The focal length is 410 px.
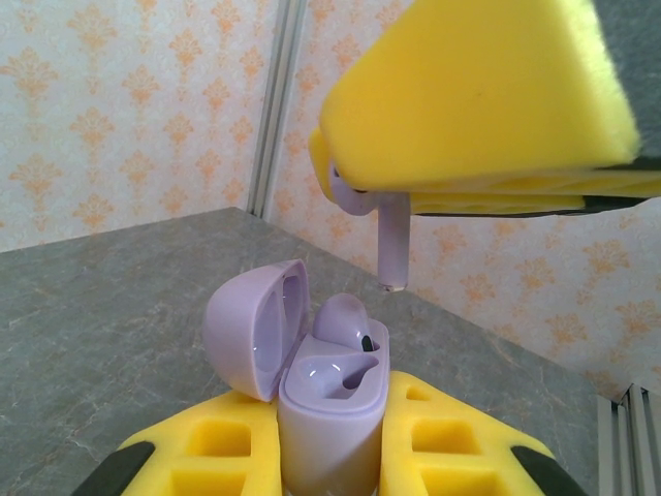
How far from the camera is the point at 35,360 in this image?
37.8 centimetres

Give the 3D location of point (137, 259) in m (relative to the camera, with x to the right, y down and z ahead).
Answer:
(-0.268, 0.016, 0.579)

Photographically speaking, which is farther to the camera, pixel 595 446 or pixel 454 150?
pixel 595 446

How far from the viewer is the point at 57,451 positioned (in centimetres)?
30.6

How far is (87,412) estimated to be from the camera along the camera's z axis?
34.0 centimetres

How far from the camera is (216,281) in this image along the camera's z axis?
574 millimetres

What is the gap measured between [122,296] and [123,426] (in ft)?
0.652

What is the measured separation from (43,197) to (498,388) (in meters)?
0.643

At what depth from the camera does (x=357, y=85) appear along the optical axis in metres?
0.061

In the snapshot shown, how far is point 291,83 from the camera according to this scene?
2.593ft

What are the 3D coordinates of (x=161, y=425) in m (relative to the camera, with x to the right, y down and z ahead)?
(-0.027, 0.029, 0.066)

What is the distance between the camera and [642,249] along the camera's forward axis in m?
0.541

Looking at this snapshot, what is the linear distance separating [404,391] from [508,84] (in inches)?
2.19

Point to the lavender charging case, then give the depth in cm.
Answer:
(325,413), 6.7 cm

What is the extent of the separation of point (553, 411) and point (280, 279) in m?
0.524

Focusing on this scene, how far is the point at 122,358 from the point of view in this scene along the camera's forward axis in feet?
1.329

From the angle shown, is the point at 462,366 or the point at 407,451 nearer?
the point at 407,451

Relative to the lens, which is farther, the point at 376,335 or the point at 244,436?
the point at 376,335
